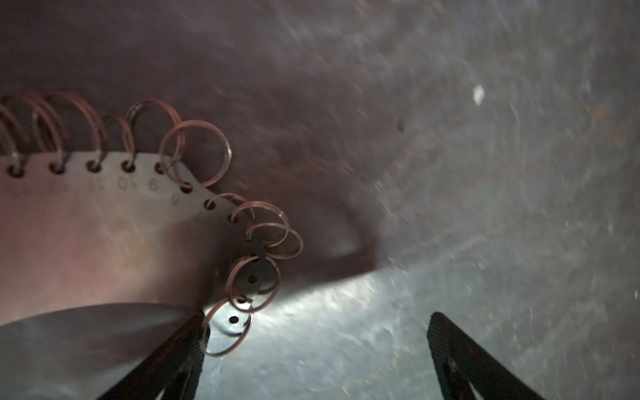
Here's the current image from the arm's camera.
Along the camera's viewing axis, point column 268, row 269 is 99 mm out.
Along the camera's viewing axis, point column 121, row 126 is 78 mm out.
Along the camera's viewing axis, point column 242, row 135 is 89 mm out.
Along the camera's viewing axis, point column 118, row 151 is 79 mm out.
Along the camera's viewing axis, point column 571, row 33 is 123 mm out.
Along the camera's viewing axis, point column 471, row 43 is 108 mm out.
